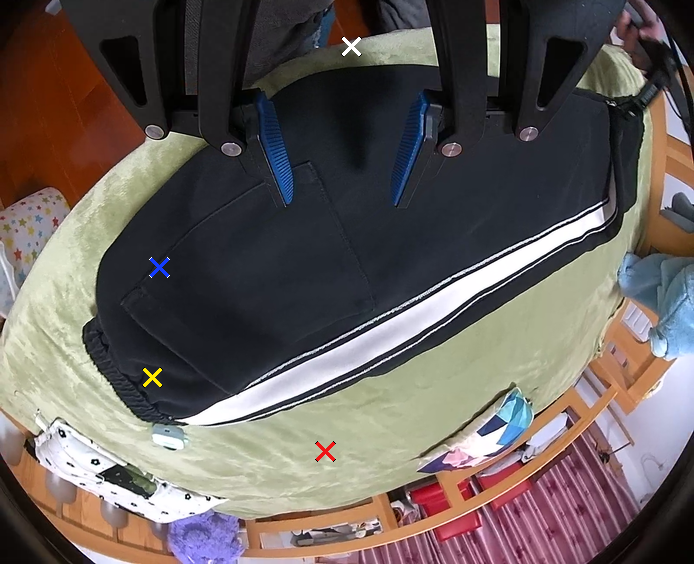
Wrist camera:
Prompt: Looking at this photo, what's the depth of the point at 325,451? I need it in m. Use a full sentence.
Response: Seen from the camera, the point at 325,451 lies at a depth of 0.451 m.

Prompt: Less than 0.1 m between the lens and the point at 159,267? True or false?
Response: False

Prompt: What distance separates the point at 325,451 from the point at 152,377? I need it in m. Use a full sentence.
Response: The segment joining the point at 325,451 and the point at 152,377 has a length of 0.414 m.

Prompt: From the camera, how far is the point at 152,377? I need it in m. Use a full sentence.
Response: The point at 152,377 appears at a camera distance of 0.174 m.

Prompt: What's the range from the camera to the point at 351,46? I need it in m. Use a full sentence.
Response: Measured from the camera, the point at 351,46 is 0.153 m away.

